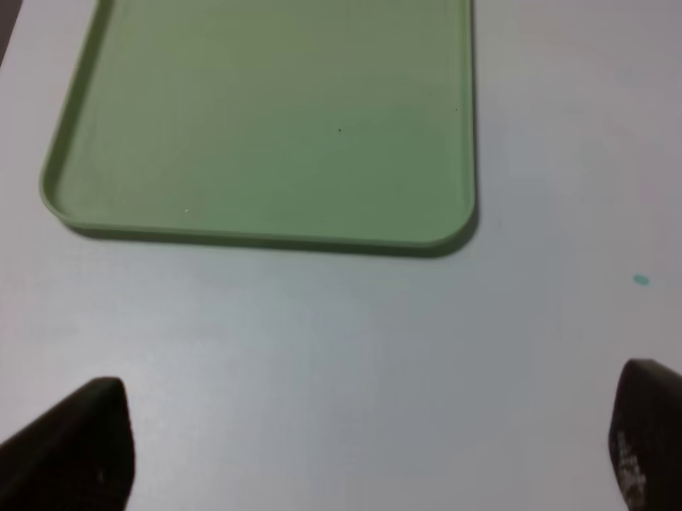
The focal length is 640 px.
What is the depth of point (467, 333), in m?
0.352
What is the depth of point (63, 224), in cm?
38.9
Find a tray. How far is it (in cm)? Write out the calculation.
Pixel: (296, 122)
Edge pixels: (59, 126), (472, 126)
Size in pixels = 472 - 59 = 413 px
Actual size: about 26.0 cm
Depth = focal length * actual size / size in pixels = 640 * 26.0 / 413 = 40.3 cm
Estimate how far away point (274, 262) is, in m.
0.375
